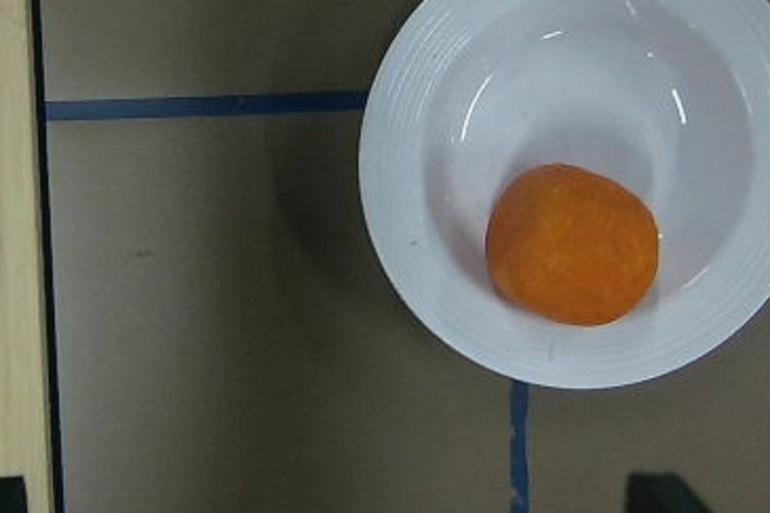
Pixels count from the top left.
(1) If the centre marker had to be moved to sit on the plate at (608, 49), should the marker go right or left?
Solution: right
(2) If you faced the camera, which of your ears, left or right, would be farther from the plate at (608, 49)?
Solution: right
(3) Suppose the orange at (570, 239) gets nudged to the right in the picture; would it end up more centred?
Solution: no
